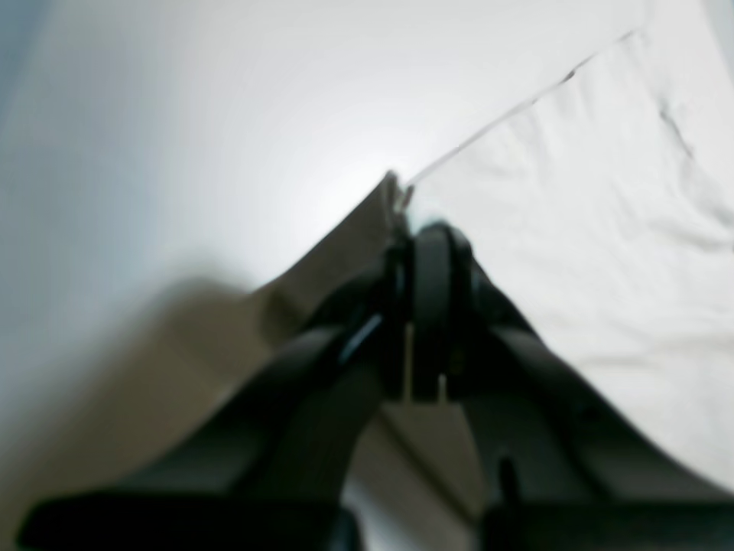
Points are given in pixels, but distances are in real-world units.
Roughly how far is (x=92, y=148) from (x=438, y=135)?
0.520 ft

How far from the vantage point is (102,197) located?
6.33 inches

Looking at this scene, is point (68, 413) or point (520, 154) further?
point (520, 154)

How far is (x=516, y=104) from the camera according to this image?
265 millimetres

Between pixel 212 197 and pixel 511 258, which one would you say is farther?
pixel 511 258

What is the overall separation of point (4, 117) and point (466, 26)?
233 mm

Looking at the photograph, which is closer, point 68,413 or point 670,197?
point 68,413

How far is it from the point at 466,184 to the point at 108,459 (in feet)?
0.664

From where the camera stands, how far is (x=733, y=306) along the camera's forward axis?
0.368m

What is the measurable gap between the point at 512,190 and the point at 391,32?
113 mm

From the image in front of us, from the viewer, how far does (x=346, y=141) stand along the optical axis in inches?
8.12

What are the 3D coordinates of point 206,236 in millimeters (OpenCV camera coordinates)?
(-62, -16, 173)

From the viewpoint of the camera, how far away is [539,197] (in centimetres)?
26.2

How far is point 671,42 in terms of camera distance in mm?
383

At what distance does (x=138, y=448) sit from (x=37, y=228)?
81mm

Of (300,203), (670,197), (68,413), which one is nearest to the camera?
(68,413)

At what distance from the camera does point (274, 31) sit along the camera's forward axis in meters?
0.199

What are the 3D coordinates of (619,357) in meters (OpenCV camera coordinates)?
(0.181, 0.059, 0.277)

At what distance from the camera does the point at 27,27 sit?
0.522ft

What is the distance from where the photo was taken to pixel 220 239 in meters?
0.175

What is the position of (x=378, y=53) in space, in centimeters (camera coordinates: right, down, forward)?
(0.7, -11.8, 22.2)

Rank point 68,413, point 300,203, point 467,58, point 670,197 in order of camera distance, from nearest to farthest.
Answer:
point 68,413 < point 300,203 < point 467,58 < point 670,197

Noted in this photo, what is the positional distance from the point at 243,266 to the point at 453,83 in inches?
6.43
